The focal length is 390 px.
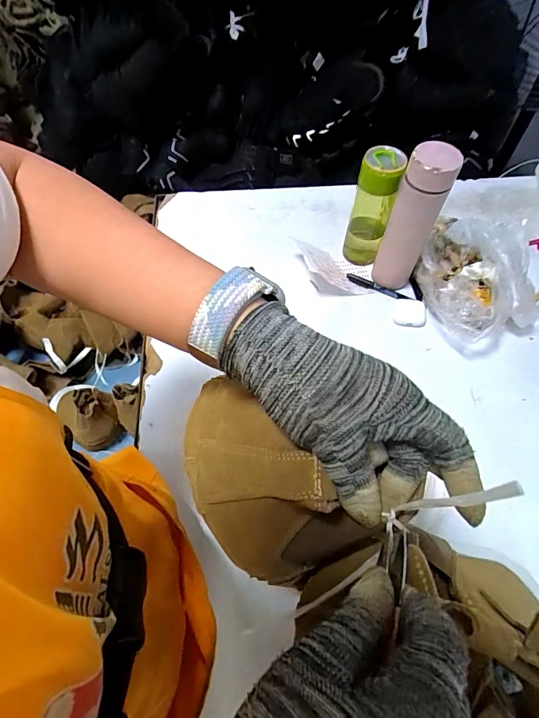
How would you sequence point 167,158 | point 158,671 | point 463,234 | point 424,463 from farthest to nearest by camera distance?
point 167,158, point 463,234, point 158,671, point 424,463

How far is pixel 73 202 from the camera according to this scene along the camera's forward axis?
0.25 metres

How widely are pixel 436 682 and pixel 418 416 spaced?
11.3 cm

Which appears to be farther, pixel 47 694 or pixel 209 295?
pixel 209 295

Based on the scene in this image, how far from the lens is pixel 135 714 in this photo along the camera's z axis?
245 millimetres

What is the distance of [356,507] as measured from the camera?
21.9 centimetres

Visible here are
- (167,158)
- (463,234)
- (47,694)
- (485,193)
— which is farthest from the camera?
(167,158)

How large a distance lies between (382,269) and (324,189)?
27.1cm

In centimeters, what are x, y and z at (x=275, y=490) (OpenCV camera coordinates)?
(0.4, 7.8, 23.2)

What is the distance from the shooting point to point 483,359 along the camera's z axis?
0.63 meters

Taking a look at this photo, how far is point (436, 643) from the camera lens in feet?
0.51

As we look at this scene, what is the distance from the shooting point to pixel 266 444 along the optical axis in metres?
0.24

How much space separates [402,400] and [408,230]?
470 millimetres

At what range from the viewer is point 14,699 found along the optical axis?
0.15 m

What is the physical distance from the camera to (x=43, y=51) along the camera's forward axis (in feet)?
5.15

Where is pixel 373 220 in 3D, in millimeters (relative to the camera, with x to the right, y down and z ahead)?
(187, -250, 709)

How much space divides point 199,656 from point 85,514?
0.21 m

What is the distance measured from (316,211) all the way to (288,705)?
80.1 cm

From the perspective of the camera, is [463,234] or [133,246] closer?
[133,246]

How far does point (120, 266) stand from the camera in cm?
23.9

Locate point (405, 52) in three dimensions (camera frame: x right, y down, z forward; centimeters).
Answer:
(49.8, -112.7, 144.6)

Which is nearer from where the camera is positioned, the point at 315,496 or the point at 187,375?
the point at 315,496

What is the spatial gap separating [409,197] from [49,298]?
1.37m
